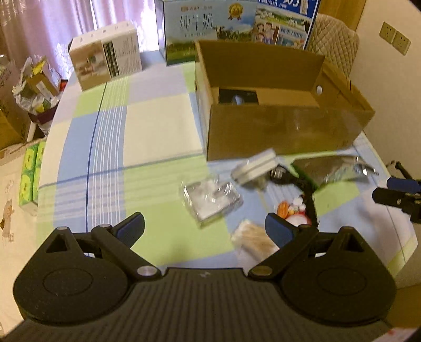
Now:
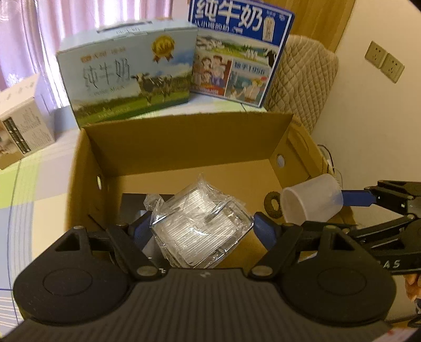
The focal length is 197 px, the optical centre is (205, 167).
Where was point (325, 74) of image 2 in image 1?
[348, 47]
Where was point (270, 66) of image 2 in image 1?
[306, 32]
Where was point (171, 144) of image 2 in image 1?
[250, 63]
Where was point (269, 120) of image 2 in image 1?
[310, 57]
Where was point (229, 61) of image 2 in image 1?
[277, 27]
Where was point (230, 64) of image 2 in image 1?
[278, 29]
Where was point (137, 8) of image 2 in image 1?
out of view
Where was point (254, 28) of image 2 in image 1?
[294, 4]
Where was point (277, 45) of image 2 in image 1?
[310, 17]
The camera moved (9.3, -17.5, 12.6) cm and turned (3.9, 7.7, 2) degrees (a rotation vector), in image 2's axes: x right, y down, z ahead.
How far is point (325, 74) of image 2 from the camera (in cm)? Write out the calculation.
In image 1: (348, 47)
Lens distortion: too large to triangulate
Depth ≈ 61.8 cm
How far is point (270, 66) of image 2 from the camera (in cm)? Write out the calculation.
In image 1: (306, 32)
Lens distortion: too large to triangulate
Depth ≈ 40.4 cm
